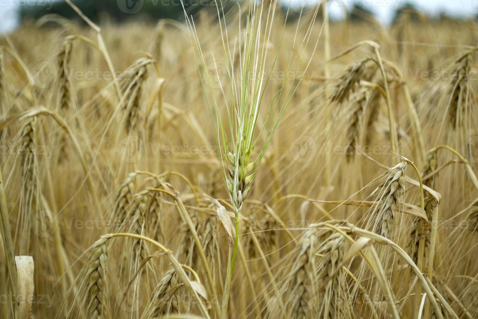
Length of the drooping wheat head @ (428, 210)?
10.7 cm.
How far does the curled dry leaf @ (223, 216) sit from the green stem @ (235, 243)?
2.2 cm.
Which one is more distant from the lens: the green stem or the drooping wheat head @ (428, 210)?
The drooping wheat head.
